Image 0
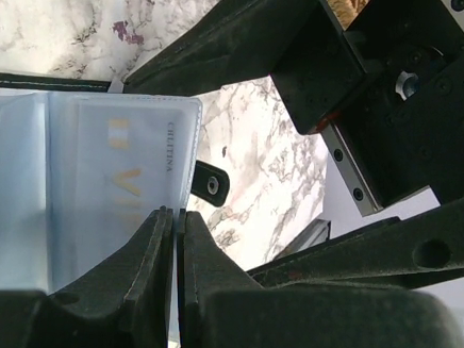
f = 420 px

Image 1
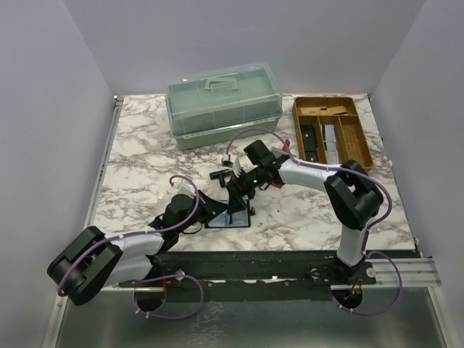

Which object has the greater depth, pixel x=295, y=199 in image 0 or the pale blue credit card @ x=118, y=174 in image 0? pixel x=295, y=199 in image 0
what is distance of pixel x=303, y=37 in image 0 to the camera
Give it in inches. 7 inches
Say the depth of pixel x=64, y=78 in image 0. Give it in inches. 7 inches
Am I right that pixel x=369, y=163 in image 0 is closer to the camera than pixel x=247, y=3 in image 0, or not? nope
